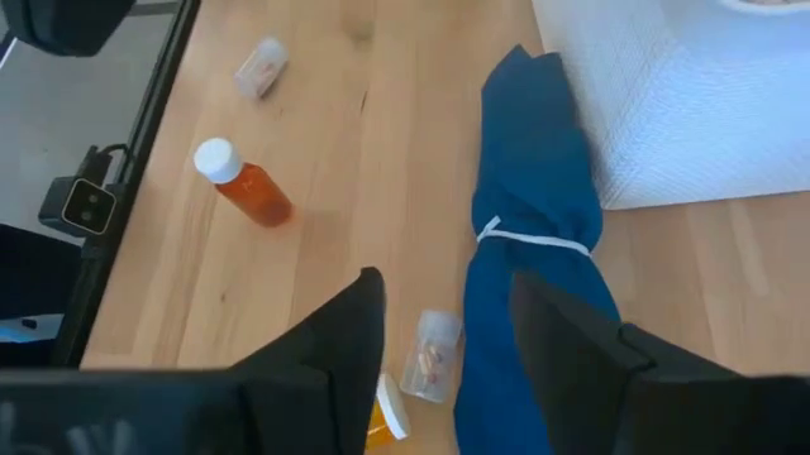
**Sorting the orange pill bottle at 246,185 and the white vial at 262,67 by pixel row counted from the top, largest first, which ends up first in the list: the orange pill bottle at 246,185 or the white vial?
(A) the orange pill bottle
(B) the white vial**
A

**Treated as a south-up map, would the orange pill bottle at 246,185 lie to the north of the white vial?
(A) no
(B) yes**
B

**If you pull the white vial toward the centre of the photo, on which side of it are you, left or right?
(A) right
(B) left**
A

